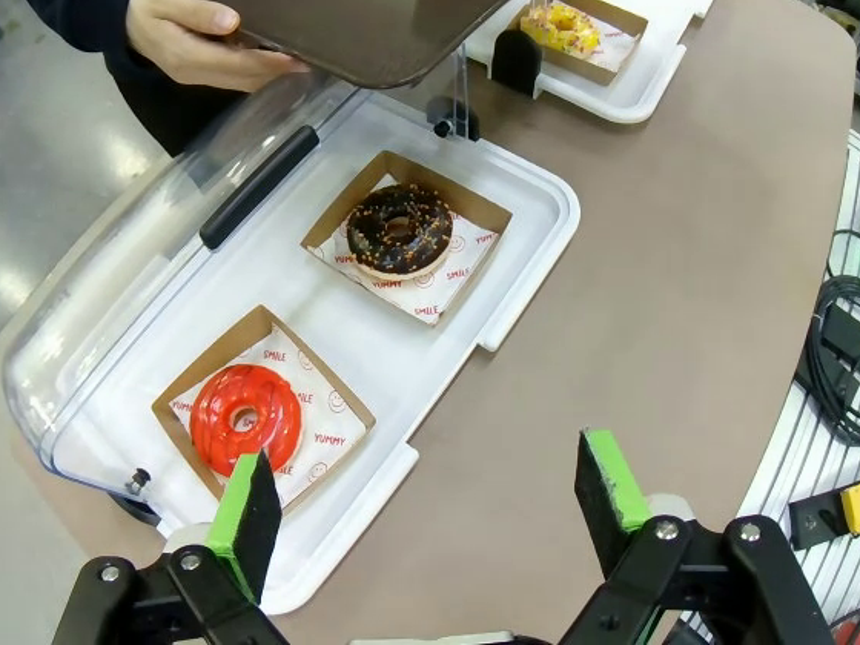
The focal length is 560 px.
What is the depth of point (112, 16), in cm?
34.9
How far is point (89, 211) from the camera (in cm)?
171.8
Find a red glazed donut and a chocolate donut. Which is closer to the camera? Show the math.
Red glazed donut: pixel (240, 387), depth ≈ 42.2 cm
Chocolate donut: pixel (401, 226), depth ≈ 48.6 cm
Comparison: 42.2 < 48.6
Closer: red glazed donut
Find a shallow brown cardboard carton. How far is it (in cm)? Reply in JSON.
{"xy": [257, 323], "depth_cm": 45.5}
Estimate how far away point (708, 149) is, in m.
0.548
